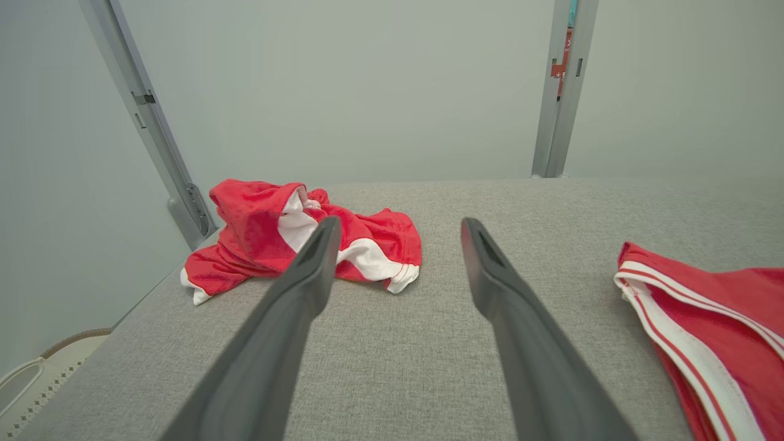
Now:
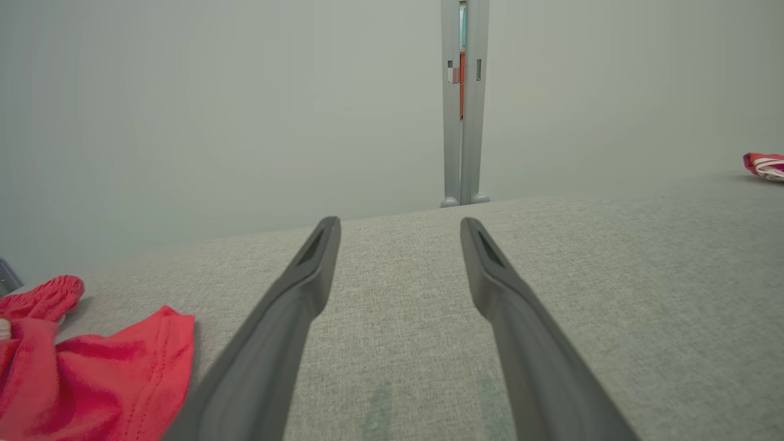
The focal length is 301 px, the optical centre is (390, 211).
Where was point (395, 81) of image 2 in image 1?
[504, 74]
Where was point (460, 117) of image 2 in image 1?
[556, 104]
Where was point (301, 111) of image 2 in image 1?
[424, 94]
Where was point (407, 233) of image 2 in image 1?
[516, 188]
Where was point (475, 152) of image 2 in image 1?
[565, 137]
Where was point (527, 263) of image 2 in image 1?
[599, 210]
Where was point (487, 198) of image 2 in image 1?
[567, 177]
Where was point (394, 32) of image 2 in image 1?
[510, 33]
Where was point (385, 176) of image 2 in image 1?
[483, 151]
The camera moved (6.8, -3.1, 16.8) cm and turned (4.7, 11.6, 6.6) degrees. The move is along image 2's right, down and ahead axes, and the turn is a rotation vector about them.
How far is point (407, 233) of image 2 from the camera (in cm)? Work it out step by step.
Match in image 1: (516, 188)
Lens distortion: small
With the camera's turn undone = (516, 188) rotated by (-4.7, -11.6, -6.6) degrees = (447, 203)
Shift in x = 447 - 407 = 40 px
Pixels from centre = 447 - 390 = 57 px
Depth = (focal length * move right - pixels from centre * move ahead) / shift = (301 * 6.8 - 57 * 16.8) / 40 = (2046.8 - 957.6) / 40 = 1089.2 / 40 = 27.2 cm
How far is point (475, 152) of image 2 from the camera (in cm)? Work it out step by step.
Match in image 1: (565, 137)
Lens distortion: small
With the camera's turn undone = (565, 137) rotated by (-4.7, -11.6, -6.6) degrees = (482, 154)
Shift in x = 482 - 475 = 7 px, too small to triangulate
Depth: about 59.8 cm
